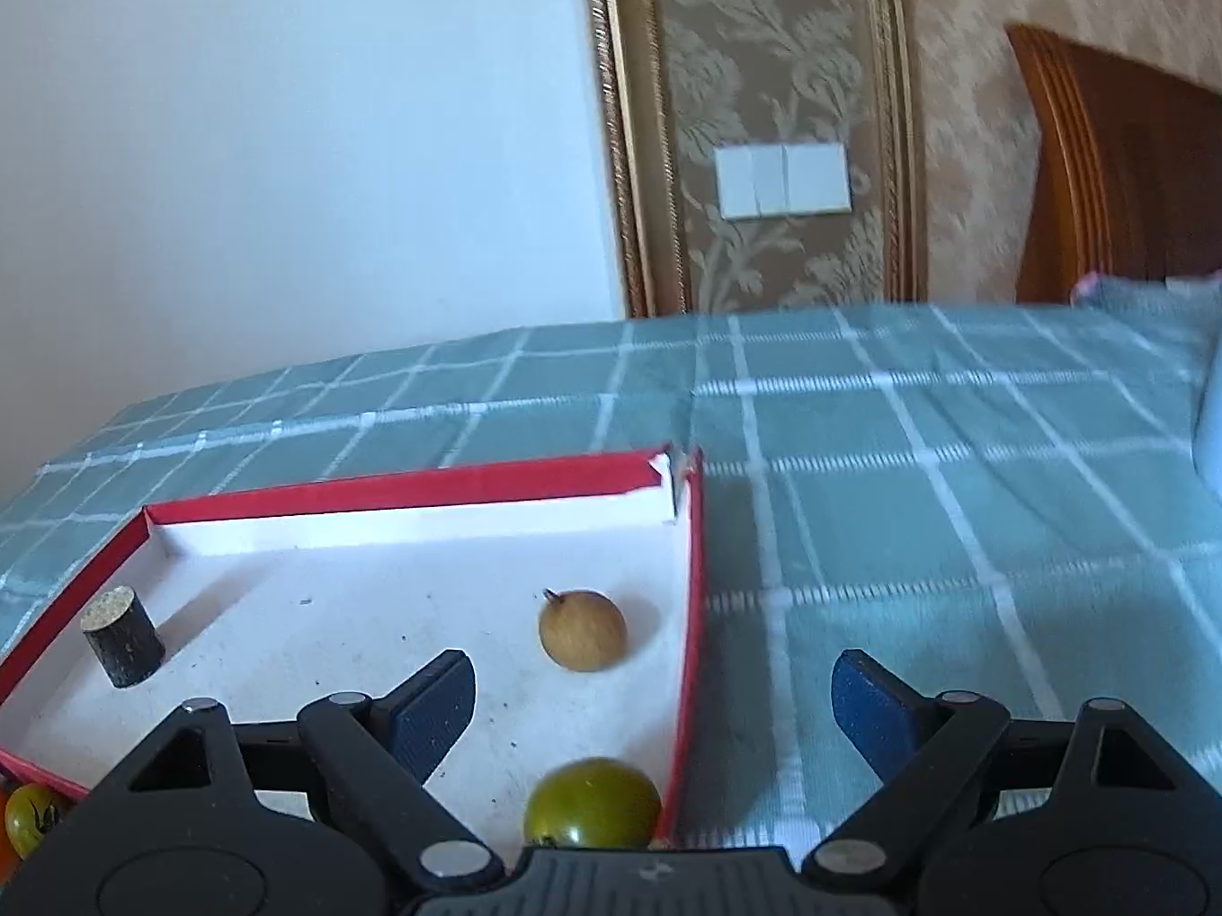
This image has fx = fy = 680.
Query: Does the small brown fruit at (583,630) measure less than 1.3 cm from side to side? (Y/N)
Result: N
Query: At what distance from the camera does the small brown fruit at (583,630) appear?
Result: 21.2 cm
